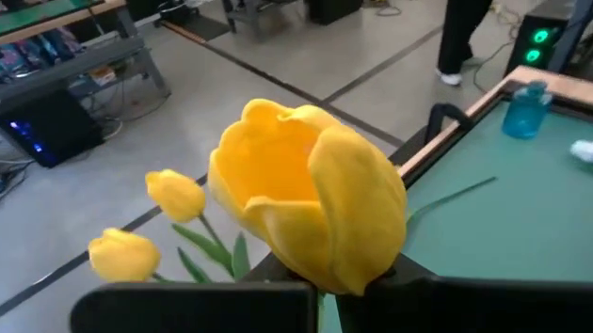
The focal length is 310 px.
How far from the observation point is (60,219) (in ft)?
6.310

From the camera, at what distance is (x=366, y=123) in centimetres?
212.4

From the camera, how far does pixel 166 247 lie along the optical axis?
163.8 centimetres

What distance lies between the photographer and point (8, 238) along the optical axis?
6.138 ft

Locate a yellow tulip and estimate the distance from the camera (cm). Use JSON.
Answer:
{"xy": [310, 206], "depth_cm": 7.1}

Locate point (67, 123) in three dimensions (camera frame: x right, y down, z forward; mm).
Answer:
(-1733, -323, 2289)

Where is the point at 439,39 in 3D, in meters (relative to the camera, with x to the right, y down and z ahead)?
(1.313, -1.167, 2.796)

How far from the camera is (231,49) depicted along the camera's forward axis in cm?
336.1

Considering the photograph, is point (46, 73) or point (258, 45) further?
point (258, 45)

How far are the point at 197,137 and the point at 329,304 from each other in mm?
2072

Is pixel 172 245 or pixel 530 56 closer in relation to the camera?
pixel 172 245

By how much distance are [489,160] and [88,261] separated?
1.935 meters

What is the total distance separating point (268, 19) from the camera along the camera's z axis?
3810 millimetres

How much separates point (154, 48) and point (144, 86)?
96.0cm

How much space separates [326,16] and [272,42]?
669mm

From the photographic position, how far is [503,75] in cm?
228.2

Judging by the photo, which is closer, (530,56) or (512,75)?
(512,75)

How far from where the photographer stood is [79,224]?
1.865 metres
